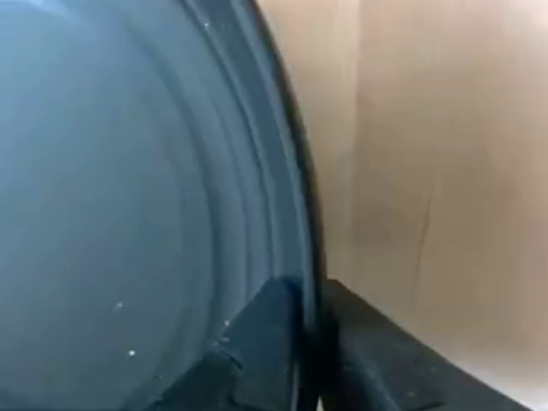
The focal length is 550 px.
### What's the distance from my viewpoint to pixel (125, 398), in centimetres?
Approximately 14.2 centimetres

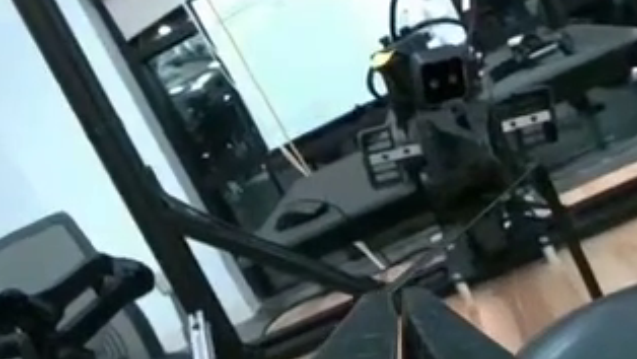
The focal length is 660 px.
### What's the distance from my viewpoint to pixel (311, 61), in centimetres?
Approximately 365.0 centimetres

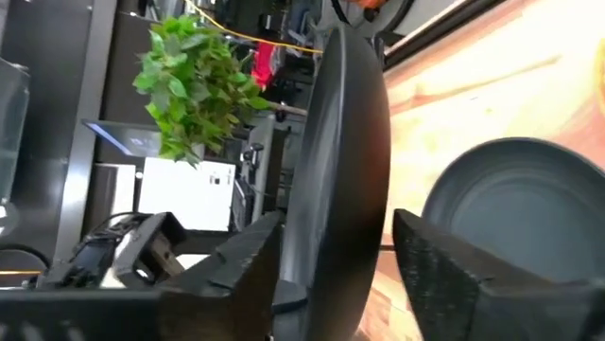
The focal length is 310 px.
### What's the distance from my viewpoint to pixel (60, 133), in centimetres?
Approximately 303.1 centimetres

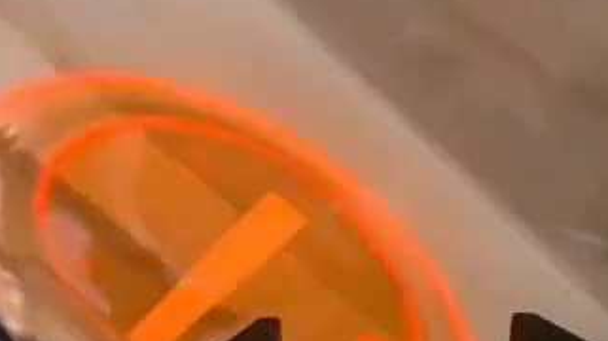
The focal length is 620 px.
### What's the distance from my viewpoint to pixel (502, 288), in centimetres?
Approximately 14.1 centimetres

